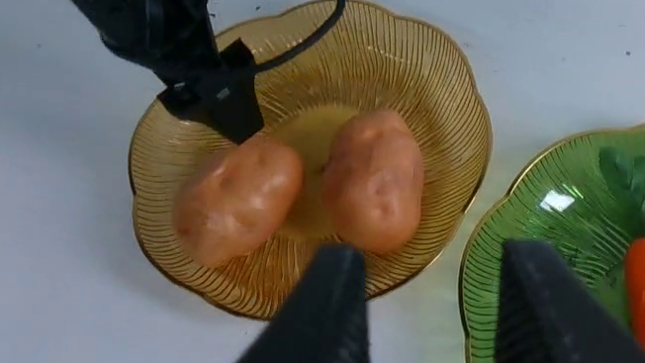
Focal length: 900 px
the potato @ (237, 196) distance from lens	534mm
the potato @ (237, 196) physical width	59mm
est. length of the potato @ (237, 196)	87mm
